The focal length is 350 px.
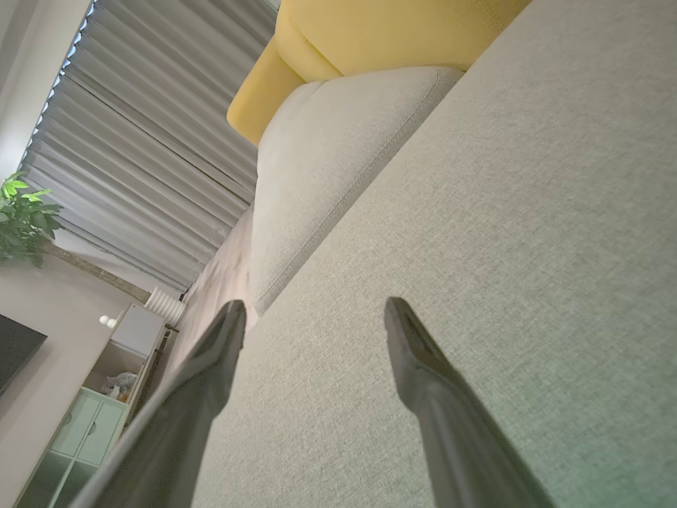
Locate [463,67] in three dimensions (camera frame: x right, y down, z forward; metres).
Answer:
(0.200, -0.299, 0.594)

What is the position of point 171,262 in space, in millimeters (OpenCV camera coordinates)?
(-1911, 89, 3824)

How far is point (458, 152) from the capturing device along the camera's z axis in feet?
0.96

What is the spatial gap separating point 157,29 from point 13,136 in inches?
67.22

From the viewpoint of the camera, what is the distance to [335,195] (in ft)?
1.97

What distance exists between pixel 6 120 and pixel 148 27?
1.59 meters

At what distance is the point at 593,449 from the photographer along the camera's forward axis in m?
0.12

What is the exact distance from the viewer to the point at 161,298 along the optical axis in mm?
3215

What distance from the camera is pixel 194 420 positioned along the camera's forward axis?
67mm

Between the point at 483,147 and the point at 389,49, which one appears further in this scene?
the point at 389,49

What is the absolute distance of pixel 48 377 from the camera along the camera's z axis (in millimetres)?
2226

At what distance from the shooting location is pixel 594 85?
8.70 inches

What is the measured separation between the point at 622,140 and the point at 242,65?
3628mm

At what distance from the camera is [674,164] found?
157 millimetres

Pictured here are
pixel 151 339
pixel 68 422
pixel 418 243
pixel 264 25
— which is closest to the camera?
pixel 418 243

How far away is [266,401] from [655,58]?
342 millimetres

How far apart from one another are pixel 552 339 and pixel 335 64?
1480mm

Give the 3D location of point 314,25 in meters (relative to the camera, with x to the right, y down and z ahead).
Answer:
(-0.076, -0.718, 1.138)

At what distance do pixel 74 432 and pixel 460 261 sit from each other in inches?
96.62

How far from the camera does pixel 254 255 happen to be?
30.30 inches

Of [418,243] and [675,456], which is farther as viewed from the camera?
[418,243]

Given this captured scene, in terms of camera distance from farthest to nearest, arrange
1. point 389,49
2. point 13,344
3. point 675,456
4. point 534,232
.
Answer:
1. point 13,344
2. point 389,49
3. point 534,232
4. point 675,456

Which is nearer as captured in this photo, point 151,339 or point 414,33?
point 414,33
